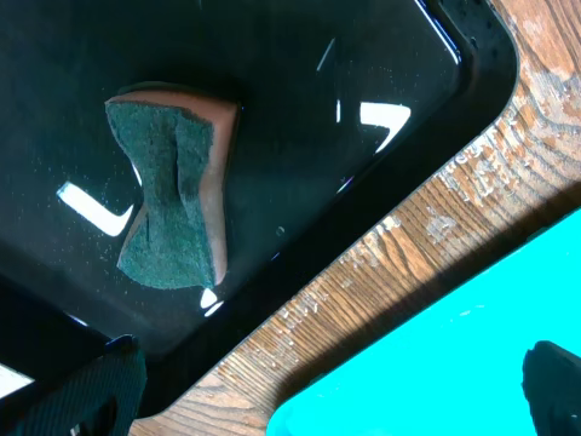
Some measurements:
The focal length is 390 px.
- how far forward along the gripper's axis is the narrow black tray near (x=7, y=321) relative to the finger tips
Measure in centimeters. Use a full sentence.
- The remaining forward travel before the fingers are even with the narrow black tray near (x=7, y=321) is 8.9 cm.
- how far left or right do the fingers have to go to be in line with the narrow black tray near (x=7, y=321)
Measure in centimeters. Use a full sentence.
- To line the gripper up with the narrow black tray near (x=7, y=321), it needs to move 17.2 cm left.
